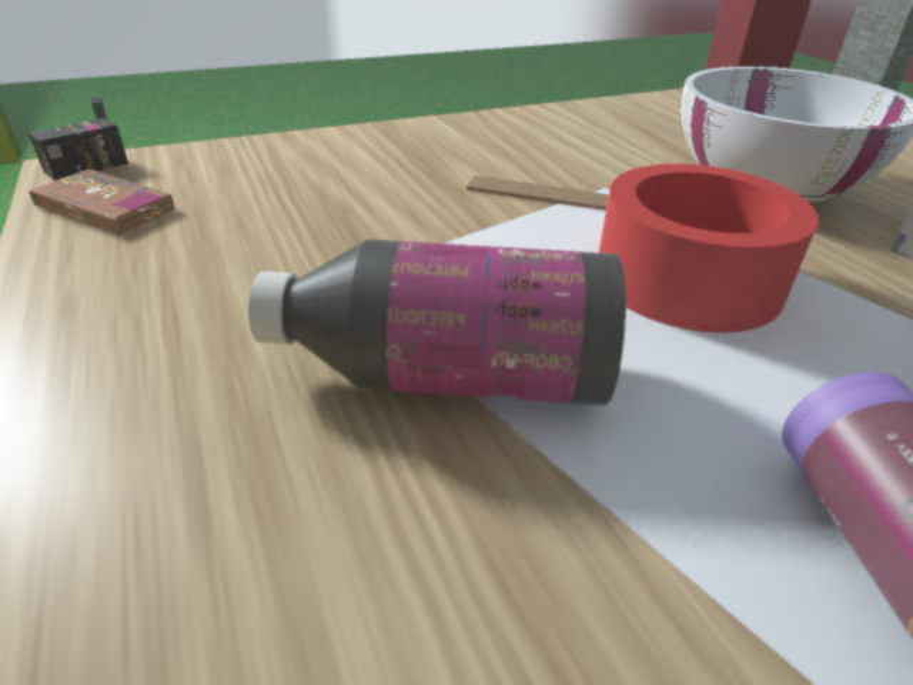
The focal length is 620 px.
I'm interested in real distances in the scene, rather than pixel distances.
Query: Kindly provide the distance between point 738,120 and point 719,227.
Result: Approx. 7.8 centimetres.
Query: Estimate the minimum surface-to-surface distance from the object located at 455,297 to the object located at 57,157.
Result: Approx. 27.4 centimetres.
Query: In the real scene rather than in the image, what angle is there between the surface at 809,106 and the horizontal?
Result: Approx. 74 degrees.
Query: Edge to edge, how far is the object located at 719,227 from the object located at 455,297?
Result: Approx. 4.0 centimetres.
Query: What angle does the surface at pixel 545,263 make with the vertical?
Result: Approx. 86 degrees.
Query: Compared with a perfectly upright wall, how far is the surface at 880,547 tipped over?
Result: Approx. 6 degrees.
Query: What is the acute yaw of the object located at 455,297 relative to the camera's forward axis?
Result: Approx. 86 degrees.
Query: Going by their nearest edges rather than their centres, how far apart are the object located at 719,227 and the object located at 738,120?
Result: Approx. 4.7 centimetres.
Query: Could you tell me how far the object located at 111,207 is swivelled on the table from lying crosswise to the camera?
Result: Approx. 29 degrees.
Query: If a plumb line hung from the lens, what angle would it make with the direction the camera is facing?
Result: Approx. 53 degrees.
